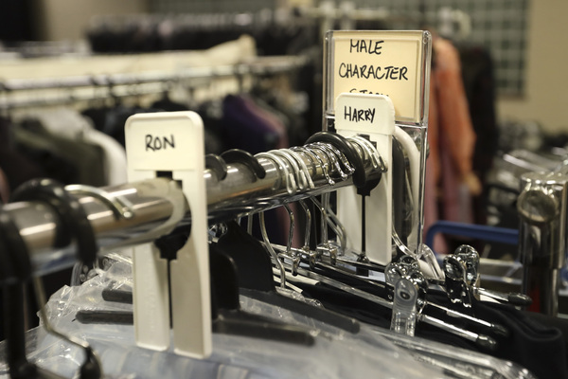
Is the white plastic tag holder located at (193,258) farther from the camera than the label card, or is it the other way around? label card
How far does the white plastic tag holder located at (193,258) sit from the label card located at (380,69)? (Unit: cm) 24.7
In this image, which is closer: pixel (370,147) or pixel (156,264)? pixel (156,264)
How far away from the viewer does pixel (343,268) sit? (Unit: cm) 74.0
